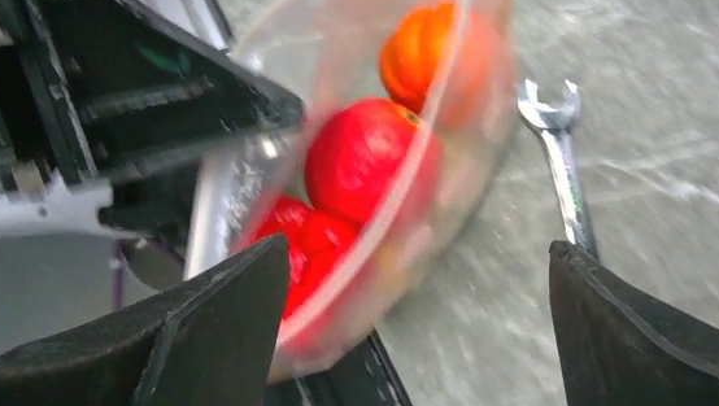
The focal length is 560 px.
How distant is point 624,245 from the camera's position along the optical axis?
40.8 centimetres

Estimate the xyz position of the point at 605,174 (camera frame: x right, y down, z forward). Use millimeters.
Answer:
(191, -22, 417)

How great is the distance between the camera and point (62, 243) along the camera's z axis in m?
0.500

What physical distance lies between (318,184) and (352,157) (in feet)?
0.076

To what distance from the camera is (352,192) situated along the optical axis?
29.2 centimetres

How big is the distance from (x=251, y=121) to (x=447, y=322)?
0.853ft

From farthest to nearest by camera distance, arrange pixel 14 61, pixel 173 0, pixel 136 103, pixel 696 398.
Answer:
pixel 173 0 → pixel 136 103 → pixel 14 61 → pixel 696 398

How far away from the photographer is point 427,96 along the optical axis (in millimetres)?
293

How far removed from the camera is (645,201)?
0.408m

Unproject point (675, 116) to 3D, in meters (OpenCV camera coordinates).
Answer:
(0.247, -0.068, 0.410)

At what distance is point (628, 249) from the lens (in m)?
0.408

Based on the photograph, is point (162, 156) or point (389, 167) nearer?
point (162, 156)

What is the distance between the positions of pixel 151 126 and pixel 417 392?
299 mm

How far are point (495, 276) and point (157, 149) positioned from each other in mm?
285

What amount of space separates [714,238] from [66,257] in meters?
0.516

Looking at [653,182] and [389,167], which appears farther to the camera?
[653,182]

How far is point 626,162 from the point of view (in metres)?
0.415

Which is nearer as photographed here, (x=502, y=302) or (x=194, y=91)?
(x=194, y=91)

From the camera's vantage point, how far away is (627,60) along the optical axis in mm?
422

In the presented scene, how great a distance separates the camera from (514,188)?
431 mm

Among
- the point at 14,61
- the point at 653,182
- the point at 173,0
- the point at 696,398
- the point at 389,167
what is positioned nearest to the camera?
the point at 696,398

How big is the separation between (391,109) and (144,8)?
0.140 metres

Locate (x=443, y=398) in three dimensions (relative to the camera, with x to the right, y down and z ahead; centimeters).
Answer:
(6.4, 14.7, 42.6)
